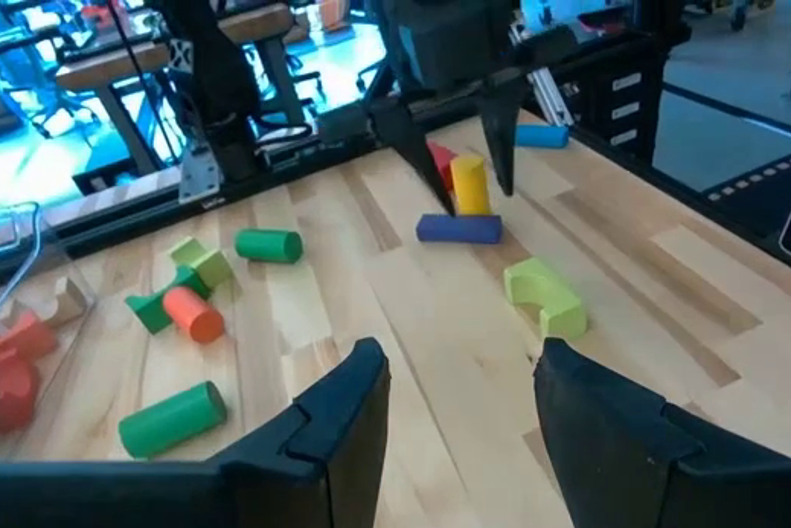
Discarding the one that sits lower in the picture, which of the green cylinder at pixel [182, 417] or the yellow cylinder at pixel [465, 165] is kept?
the yellow cylinder
If a person described the green cylinder at pixel [182, 417] as being to the left of the yellow cylinder at pixel [465, 165] here, did they get it right?
yes
Which way do you tap the yellow cylinder at pixel [465, 165], left or right in this view, to close the gap between it and the green cylinder at pixel [182, 417]?
left
